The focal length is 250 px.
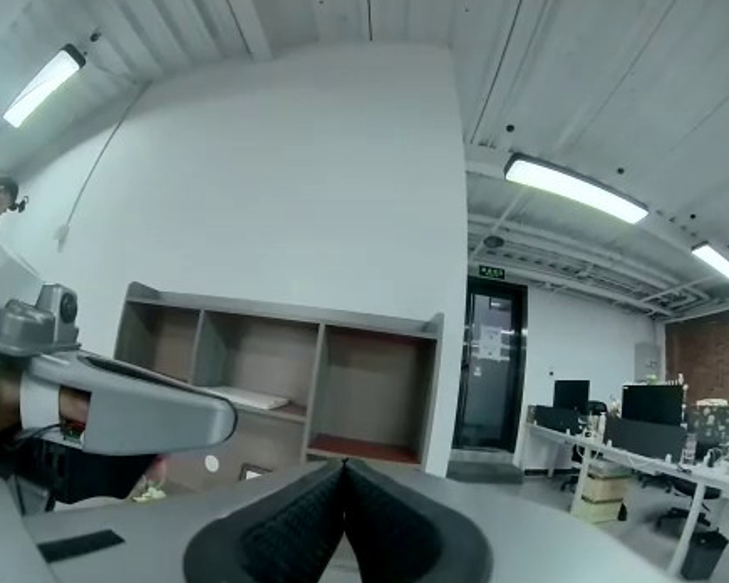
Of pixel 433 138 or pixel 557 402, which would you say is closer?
pixel 433 138

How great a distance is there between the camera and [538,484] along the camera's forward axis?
7.599 feet

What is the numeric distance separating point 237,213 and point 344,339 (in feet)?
1.810

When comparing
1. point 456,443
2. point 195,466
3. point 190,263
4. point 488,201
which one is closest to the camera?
point 195,466

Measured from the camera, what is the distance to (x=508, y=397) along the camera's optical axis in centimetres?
308.8

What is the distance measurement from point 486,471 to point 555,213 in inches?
119.87

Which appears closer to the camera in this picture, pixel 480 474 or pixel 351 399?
pixel 351 399

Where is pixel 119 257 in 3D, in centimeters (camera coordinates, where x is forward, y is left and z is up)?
(76.1, 96.0, 17.7)

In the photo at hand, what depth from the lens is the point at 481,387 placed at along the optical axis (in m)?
3.153

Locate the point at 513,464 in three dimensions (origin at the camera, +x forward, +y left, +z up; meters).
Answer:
(2.676, -2.082, -2.248)

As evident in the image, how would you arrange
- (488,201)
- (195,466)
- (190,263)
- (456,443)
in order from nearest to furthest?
1. (195,466)
2. (190,263)
3. (488,201)
4. (456,443)

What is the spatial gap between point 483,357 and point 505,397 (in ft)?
2.142

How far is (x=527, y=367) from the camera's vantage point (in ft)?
10.093

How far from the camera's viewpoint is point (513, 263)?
10.510 ft

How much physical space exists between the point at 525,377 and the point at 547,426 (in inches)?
29.53

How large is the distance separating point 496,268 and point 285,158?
2.689 m

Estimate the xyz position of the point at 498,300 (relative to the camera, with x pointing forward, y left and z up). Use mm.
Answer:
(3489, -1943, -92)

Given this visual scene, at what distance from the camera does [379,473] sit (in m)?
0.084

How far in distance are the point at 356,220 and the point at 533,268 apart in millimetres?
3382

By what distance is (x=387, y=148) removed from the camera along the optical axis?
0.847m

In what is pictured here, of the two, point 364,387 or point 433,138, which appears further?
point 433,138

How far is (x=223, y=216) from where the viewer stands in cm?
77.9

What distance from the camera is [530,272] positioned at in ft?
10.282
